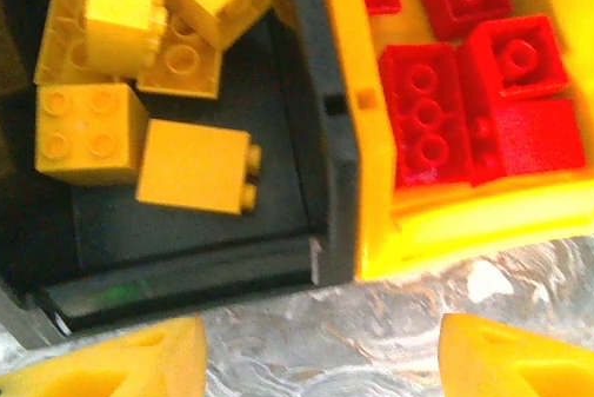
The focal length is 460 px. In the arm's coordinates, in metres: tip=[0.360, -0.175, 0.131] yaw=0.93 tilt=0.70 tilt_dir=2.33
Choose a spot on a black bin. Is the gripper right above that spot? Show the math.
Black bin: at (332, 120)
Spot straight below the gripper: (285, 308)
Gap right in the picture ≈ 0.009 m
Gap up in the picture ≈ 0.059 m
Picture right, in the arm's axes = (cos(yaw), sin(yaw)) = (cos(0.93), sin(0.93)) = (0.598, 0.802)
Picture up, in the arm's axes = (-sin(yaw), cos(yaw)) = (-0.802, 0.598)
Move = gap right * picture right + gap up * picture up = 0.009 * (0.598, 0.802) + 0.059 * (-0.802, 0.598) = (-0.042, 0.042) m
New position = tip + move = (0.360, -0.175) + (-0.042, 0.042) = (0.318, -0.133) m
Distance to move = sqrt((-0.042)^2 + 0.042^2) = 0.059 m
Lined up (within 0.02 m)? 0.059 >= 0.02, so no
